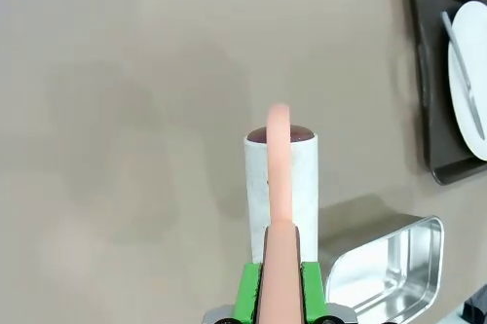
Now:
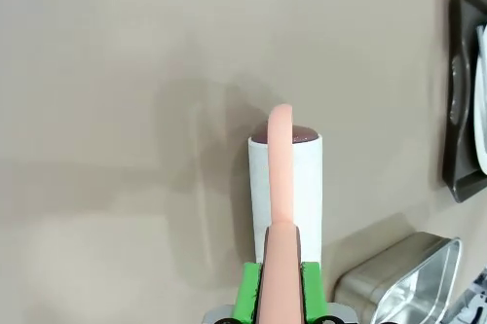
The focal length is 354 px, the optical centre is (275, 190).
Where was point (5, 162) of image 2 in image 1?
[17, 145]
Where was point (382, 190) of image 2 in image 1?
[345, 171]
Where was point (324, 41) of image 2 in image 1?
[261, 44]
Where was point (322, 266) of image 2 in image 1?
hidden
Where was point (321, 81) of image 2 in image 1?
[261, 76]
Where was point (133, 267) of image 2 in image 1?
[107, 223]
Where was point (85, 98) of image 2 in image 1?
[69, 102]
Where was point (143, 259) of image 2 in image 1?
[114, 218]
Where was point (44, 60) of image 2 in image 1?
[41, 79]
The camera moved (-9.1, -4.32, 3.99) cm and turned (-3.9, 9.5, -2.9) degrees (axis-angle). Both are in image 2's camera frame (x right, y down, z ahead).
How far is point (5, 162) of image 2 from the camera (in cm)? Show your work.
In image 1: (17, 145)
Lens distortion: too large to triangulate
Depth ≈ 13.6 cm
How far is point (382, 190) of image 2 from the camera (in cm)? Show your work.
In image 1: (345, 171)
Lens distortion: small
Corrected for the turn = (345, 171) rotated by (3.9, -9.5, 2.9) degrees = (287, 149)
Disparity in x = 287 - 382 = -95 px
Pixels from centre = 287 - 275 = 12 px
Depth = (focal length · move right - pixels from centre · move ahead) / disparity = (354 · (-9.1) - 12 · 3.99) / (-95) = (-3221.4 - 47.88) / (-95) = -3269.28 / (-95) = 34.4 cm
